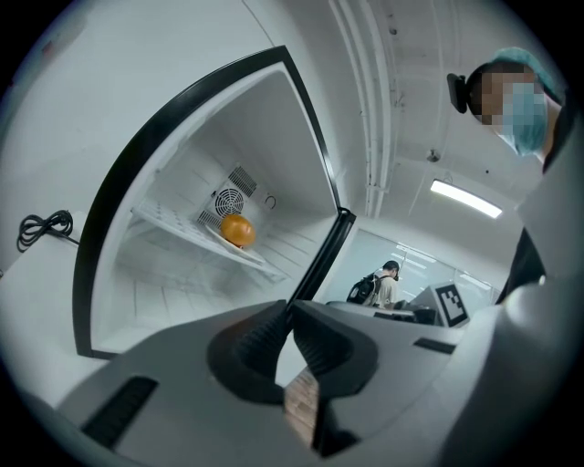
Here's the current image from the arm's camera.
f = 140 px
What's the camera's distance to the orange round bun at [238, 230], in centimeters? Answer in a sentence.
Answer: The orange round bun at [238, 230] lies at roughly 27.9 centimeters from the camera.
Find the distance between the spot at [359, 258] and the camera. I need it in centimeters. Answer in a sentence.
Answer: The spot at [359, 258] is at a depth of 278.0 centimeters.
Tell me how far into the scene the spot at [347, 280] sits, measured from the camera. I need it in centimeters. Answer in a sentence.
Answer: The estimated depth of the spot at [347, 280] from the camera is 267.2 centimeters.
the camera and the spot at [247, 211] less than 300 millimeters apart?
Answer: no
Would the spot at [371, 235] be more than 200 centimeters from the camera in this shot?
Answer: yes
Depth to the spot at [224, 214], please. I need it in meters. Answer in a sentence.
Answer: Relative to the camera, the spot at [224, 214] sits at a depth of 0.343 meters.
